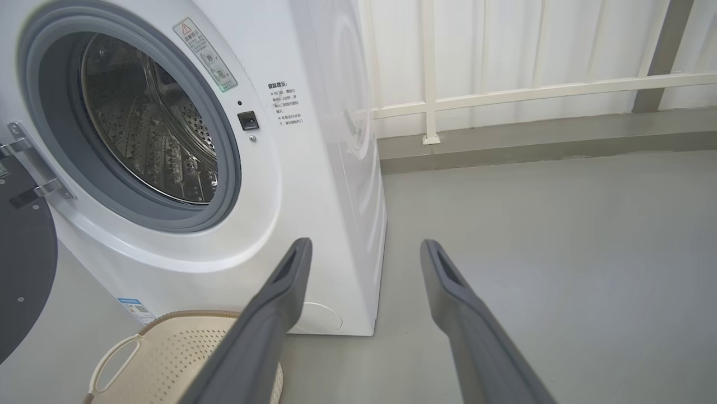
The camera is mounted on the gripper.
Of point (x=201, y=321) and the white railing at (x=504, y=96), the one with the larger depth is the white railing at (x=504, y=96).
